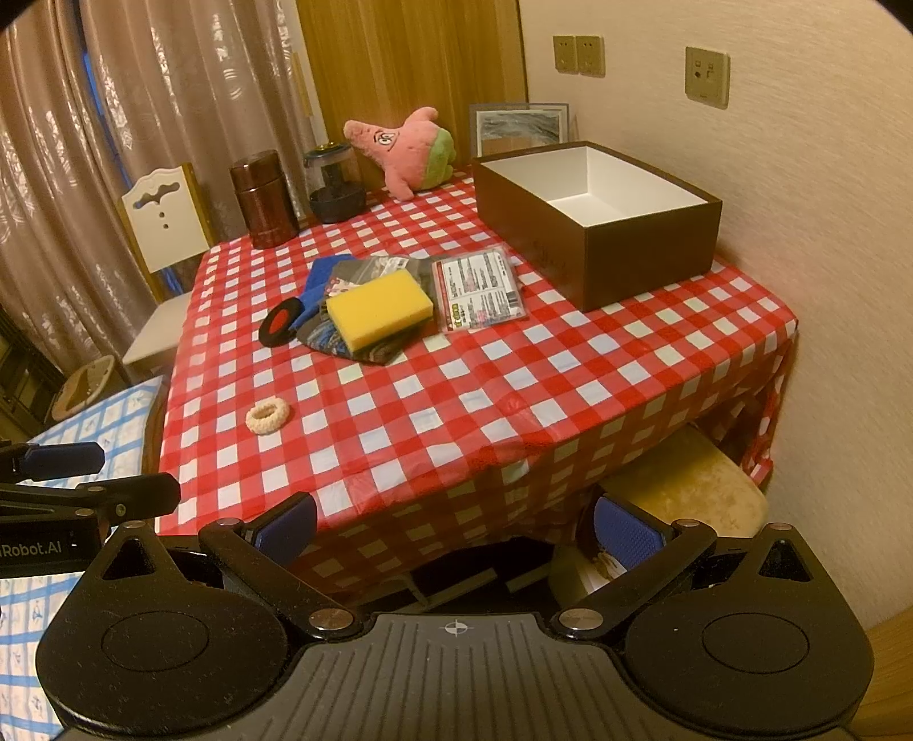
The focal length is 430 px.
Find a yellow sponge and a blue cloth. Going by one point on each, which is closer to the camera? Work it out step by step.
Yellow sponge: pixel (388, 304), depth ~ 48.1 cm
Blue cloth: pixel (321, 268), depth ~ 62.8 cm
Depths: 48.1 < 62.8
Closer to the camera: yellow sponge
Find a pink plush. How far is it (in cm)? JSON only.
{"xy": [416, 153], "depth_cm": 77.4}
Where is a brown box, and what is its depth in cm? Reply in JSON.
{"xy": [606, 224], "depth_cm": 42.1}
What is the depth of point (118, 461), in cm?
80.0
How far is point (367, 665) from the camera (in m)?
0.047
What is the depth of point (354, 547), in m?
0.404
